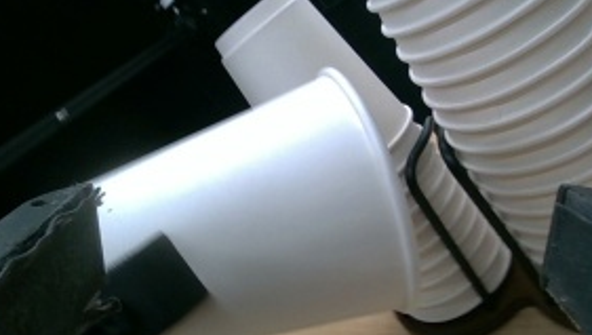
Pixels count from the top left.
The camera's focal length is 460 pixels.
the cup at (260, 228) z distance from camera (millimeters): 129
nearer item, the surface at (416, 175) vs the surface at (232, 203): surface at (232, 203)
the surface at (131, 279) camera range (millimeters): 117
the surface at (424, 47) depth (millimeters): 209
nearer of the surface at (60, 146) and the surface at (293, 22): surface at (293, 22)
